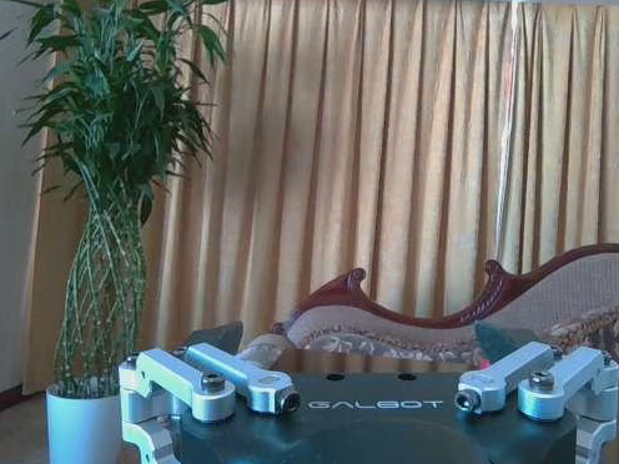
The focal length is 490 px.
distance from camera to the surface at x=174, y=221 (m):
2.70
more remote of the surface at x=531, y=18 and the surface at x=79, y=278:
surface at x=531, y=18
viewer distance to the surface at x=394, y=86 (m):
2.61
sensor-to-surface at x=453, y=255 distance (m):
2.54
